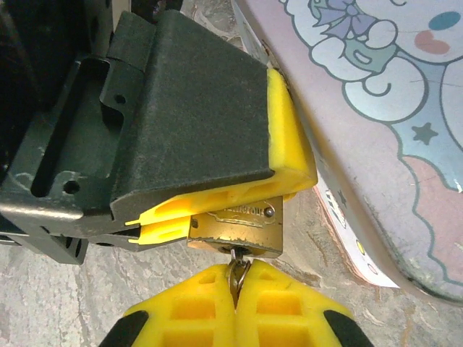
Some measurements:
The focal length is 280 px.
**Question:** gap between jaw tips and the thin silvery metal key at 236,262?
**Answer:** about 9 millimeters

